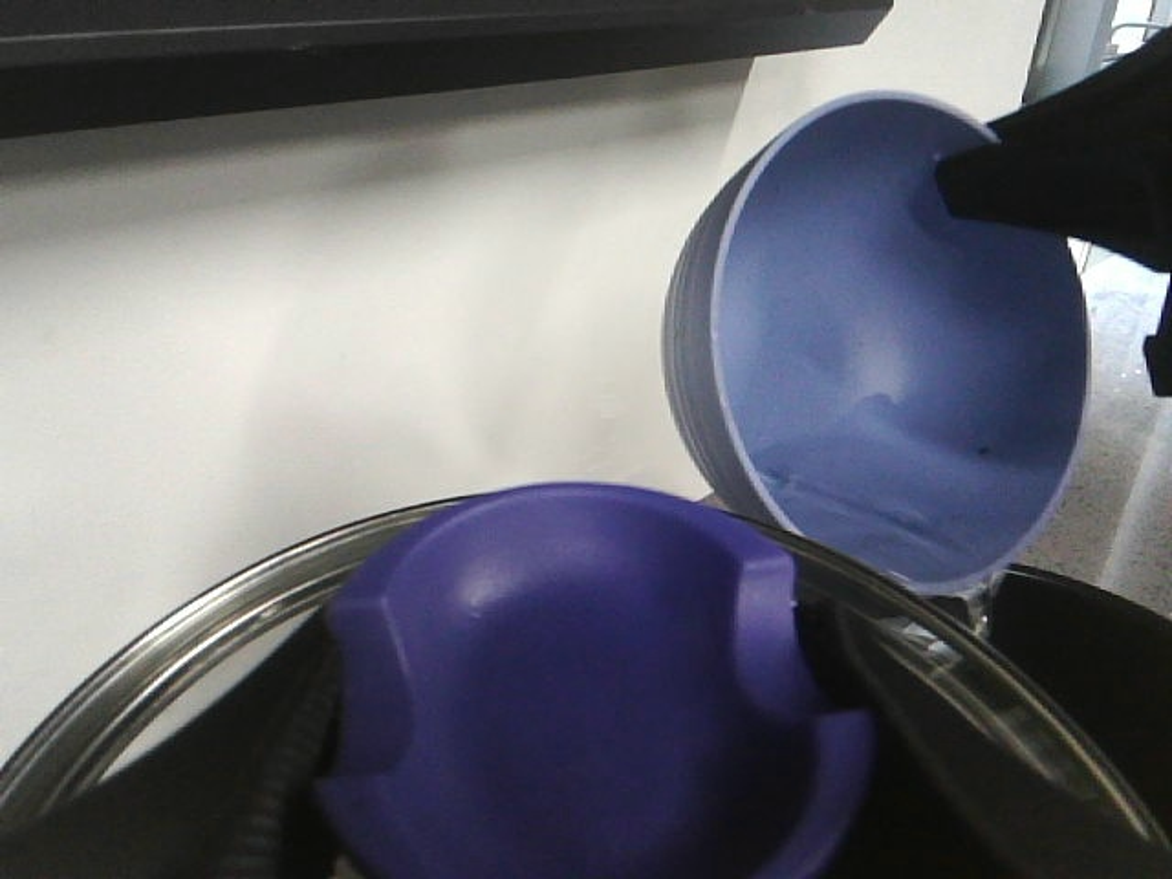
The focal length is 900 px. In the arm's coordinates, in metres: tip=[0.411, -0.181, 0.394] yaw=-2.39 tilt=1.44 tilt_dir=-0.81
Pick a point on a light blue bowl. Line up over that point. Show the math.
Light blue bowl: at (876, 352)
Spot straight below the gripper: (584, 659)
Gap right in the image: about 0.109 m
Gap up in the image: about 0.217 m
Image right, in the arm's axes = (cos(yaw), sin(yaw)) = (cos(-2.39), sin(-2.39)) = (-0.731, -0.683)
Image up, in the arm's axes = (-sin(yaw), cos(yaw)) = (0.683, -0.731)
Move = gap right * image right + gap up * image up = 0.109 * (-0.731, -0.683) + 0.217 * (0.683, -0.731) = (0.069, -0.233) m
Goal = tip + move = (0.411, -0.181) + (0.069, -0.233) = (0.480, -0.414) m
Length of the move = sqrt(0.069^2 + (-0.233)^2) = 0.243 m
Lined up before moving (within 0.02 m)? 0.243 >= 0.02, so no
